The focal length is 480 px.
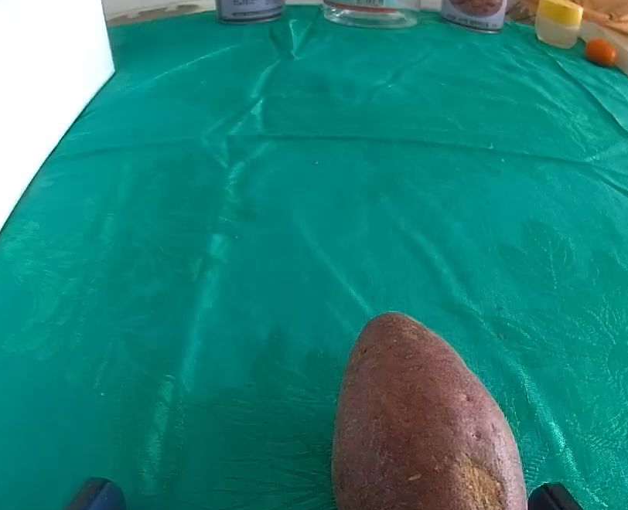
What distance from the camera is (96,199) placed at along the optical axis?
200 millimetres

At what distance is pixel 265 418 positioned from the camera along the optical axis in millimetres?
121

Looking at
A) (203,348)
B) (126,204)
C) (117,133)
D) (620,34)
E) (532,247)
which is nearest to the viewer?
(203,348)

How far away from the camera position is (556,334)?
141mm

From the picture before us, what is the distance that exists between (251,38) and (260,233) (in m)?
0.258

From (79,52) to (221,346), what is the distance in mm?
241

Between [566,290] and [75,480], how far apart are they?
171mm

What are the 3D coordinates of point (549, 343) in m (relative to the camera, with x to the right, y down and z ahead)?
(0.076, 0.026, 0.139)

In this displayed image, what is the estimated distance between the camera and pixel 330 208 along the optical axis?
188mm

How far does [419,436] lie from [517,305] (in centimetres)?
8.8

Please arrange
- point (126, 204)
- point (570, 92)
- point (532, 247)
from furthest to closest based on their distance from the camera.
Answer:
point (570, 92), point (126, 204), point (532, 247)

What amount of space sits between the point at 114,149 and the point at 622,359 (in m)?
0.247

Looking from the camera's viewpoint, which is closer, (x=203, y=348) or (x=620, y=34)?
(x=203, y=348)

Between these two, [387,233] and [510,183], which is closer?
[387,233]

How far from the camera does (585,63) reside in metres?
0.375

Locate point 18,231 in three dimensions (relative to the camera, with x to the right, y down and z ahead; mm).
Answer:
(-133, -17, 188)

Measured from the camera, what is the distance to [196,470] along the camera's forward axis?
11.0 cm

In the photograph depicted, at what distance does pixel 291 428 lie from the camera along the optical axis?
0.119m

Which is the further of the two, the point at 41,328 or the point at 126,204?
the point at 126,204

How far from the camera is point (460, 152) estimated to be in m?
0.223

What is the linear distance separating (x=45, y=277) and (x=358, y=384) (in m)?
0.134

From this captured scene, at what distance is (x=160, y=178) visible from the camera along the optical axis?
8.21 inches

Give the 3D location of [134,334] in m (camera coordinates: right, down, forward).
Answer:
(-0.057, 0.023, 0.143)
